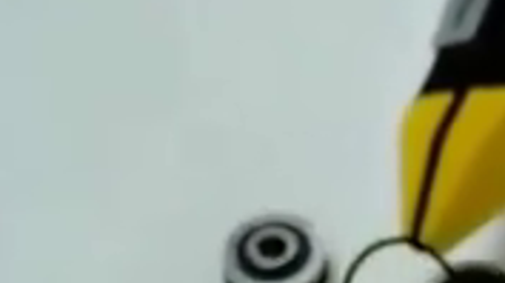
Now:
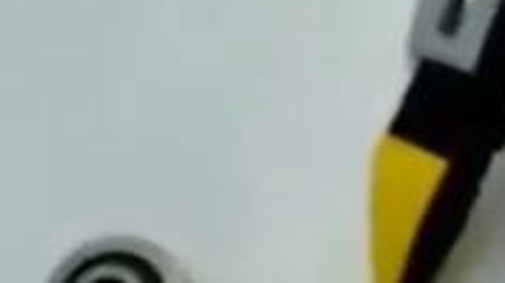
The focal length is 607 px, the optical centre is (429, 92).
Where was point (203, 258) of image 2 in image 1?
[330, 233]
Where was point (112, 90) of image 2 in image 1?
[257, 121]
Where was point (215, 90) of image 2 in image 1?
[334, 125]
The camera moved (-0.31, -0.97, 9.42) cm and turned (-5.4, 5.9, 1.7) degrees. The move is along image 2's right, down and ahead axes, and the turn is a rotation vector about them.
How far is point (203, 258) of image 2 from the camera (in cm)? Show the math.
Match in image 1: (330, 233)
Lens distortion: too large to triangulate
Estimated depth ≈ 16.3 cm
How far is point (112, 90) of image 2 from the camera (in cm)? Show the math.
Match in image 1: (257, 121)
Lens distortion: too large to triangulate
Estimated depth ≈ 20.9 cm
